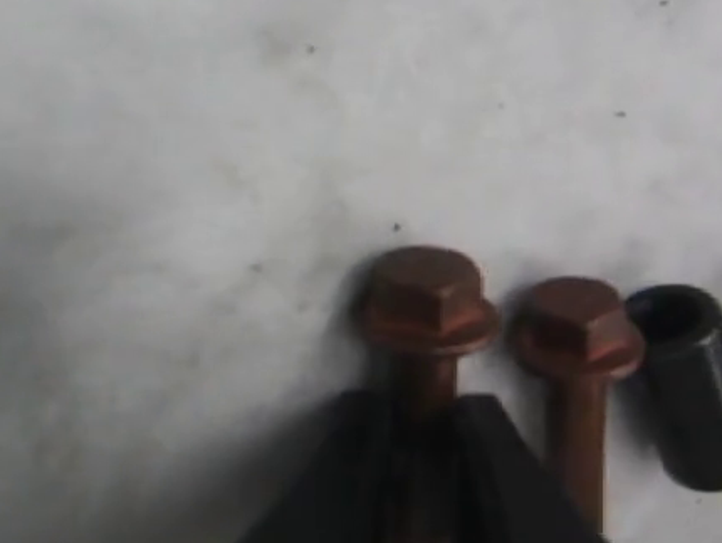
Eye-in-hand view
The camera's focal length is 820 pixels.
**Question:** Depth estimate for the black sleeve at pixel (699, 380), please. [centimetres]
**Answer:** Around 12.7 centimetres

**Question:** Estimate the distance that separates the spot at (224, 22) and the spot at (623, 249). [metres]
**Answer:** Around 0.074 metres

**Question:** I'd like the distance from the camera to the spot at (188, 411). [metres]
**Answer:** Around 0.107 metres

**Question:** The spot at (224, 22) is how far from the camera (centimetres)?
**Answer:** Around 9.3 centimetres

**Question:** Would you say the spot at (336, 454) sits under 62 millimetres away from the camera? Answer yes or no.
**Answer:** No

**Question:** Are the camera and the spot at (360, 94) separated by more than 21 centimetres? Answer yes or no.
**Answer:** No

